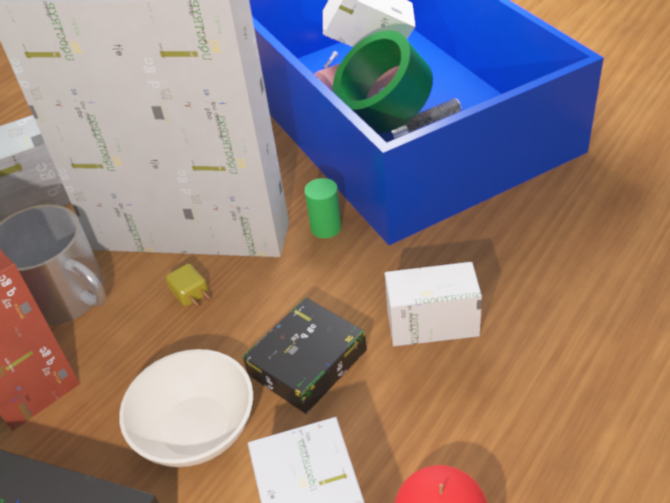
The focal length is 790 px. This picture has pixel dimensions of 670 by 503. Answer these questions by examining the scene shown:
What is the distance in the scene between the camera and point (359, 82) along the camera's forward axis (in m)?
0.874

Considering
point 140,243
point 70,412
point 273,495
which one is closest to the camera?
point 273,495

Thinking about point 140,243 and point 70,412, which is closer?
point 70,412

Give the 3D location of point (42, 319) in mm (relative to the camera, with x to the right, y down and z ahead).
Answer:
(-240, 56, 649)

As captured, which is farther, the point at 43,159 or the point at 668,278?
the point at 43,159

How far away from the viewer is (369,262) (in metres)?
0.790

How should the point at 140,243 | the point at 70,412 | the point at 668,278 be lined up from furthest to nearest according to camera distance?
the point at 140,243
the point at 668,278
the point at 70,412

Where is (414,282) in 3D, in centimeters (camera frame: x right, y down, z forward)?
(7.0, 2.7, 69.2)

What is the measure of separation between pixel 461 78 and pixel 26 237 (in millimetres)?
551

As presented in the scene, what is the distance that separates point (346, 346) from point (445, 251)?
170mm

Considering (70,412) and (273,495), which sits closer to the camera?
(273,495)

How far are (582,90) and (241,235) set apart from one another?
377mm

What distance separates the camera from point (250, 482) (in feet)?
2.069

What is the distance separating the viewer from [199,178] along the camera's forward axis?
74.4 centimetres

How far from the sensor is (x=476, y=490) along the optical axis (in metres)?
0.553

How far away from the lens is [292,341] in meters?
0.691

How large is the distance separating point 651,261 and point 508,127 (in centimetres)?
18.8

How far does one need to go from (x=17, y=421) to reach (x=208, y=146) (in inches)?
11.48

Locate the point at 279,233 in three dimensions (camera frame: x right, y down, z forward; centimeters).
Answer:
(-5.6, -1.8, 79.8)

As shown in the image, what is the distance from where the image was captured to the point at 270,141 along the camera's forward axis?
0.748 m

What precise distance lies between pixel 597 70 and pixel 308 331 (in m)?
0.398

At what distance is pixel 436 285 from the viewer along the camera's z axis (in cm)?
68.7

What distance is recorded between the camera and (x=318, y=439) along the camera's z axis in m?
0.564
